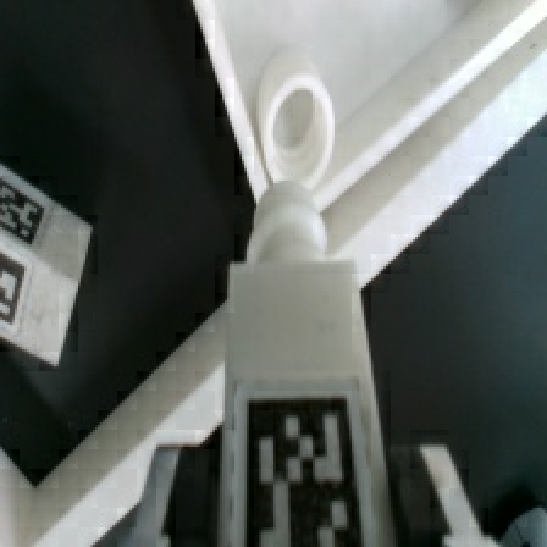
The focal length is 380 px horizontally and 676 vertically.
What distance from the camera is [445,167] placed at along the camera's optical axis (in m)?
0.20

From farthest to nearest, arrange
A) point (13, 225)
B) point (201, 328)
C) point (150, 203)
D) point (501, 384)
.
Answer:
point (501, 384), point (201, 328), point (150, 203), point (13, 225)

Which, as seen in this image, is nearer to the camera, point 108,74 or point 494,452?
point 108,74

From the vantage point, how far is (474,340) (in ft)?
0.92

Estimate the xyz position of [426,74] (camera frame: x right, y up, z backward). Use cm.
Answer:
(7.5, 5.5, -19.5)

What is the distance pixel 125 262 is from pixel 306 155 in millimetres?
104

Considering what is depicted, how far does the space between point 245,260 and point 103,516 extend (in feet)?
0.38

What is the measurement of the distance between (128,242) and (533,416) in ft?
1.06

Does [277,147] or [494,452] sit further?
[494,452]

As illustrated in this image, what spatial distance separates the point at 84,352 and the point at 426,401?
0.769ft

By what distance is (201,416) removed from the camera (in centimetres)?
21.5

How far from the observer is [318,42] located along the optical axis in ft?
0.63

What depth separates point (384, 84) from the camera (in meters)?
0.21

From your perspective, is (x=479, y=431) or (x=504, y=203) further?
(x=479, y=431)

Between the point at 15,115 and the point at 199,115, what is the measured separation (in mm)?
83

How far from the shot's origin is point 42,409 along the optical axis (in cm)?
22.9

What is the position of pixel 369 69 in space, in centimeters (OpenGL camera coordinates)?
(4.9, 5.9, -20.2)

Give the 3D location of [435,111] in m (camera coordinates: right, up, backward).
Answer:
(0.082, 0.046, -0.201)

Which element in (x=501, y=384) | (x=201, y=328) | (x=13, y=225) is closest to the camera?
(x=13, y=225)

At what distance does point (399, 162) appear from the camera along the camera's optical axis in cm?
20.3

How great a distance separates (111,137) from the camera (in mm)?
190

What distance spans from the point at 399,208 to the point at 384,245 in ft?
0.04

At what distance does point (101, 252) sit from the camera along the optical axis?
0.679ft
